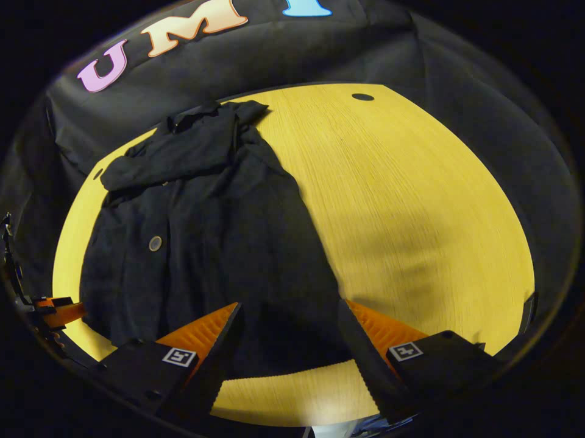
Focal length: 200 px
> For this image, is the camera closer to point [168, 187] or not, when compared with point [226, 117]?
Yes.
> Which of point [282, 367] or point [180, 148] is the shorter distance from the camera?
Point [282, 367].
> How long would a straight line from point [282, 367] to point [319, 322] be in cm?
About 5.4 cm.
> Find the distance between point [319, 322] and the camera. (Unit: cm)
About 13.8 cm.
